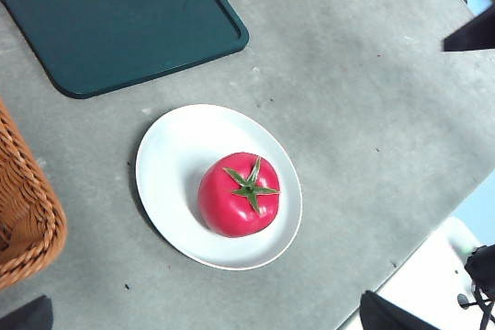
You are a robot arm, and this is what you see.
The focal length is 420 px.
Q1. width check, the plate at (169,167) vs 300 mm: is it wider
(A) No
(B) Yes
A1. (A)

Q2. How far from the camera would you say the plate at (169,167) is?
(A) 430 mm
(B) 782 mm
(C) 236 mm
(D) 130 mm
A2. (A)

